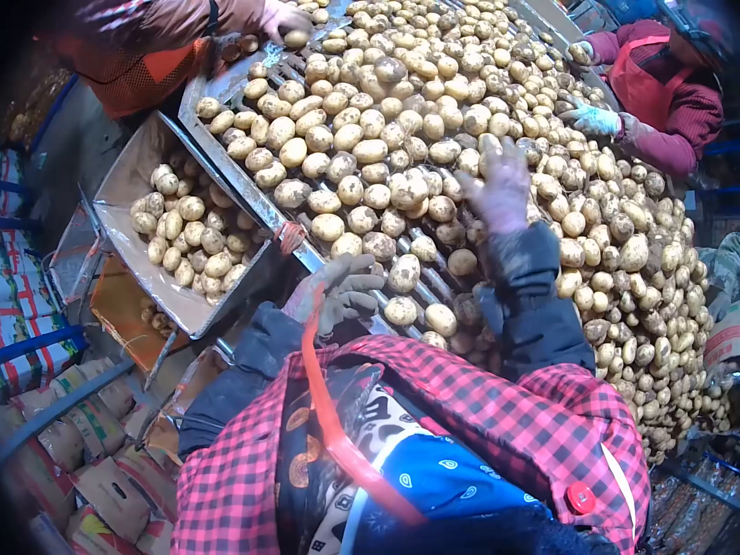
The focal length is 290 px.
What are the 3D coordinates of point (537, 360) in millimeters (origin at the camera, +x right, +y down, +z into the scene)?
(203, 101, 293)

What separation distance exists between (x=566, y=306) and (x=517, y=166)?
0.698ft

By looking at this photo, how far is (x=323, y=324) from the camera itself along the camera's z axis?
386mm

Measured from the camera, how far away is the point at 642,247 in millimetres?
333

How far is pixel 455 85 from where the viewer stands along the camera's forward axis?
1.499ft

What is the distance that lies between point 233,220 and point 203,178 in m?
0.142

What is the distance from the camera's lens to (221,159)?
411 millimetres

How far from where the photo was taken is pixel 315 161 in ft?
1.447

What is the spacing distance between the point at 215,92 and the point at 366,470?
0.694m

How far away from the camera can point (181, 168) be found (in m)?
0.520

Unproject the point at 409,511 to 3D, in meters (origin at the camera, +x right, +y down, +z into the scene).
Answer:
(0.015, 0.106, 0.096)

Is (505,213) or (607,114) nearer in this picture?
(505,213)

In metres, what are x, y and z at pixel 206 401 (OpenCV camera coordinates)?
(-0.214, 0.156, 0.296)

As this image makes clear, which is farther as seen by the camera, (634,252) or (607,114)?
(607,114)

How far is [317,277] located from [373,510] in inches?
11.21

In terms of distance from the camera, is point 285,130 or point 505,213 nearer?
point 505,213

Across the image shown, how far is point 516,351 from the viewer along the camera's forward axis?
1.089ft

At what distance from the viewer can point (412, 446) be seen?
0.121 meters

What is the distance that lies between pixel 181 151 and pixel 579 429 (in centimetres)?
78.5

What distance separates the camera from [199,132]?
0.406 meters

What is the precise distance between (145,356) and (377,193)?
1.139 m
